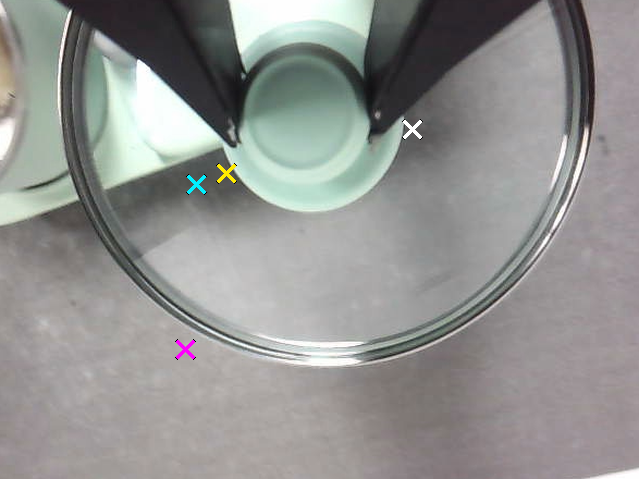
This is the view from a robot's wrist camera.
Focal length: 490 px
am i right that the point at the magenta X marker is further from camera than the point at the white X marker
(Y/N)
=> Y
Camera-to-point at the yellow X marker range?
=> 40.5 cm
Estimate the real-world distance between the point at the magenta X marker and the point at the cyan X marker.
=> 15.3 cm
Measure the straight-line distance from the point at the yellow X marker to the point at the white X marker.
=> 15.2 cm
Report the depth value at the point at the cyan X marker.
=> 41.0 cm
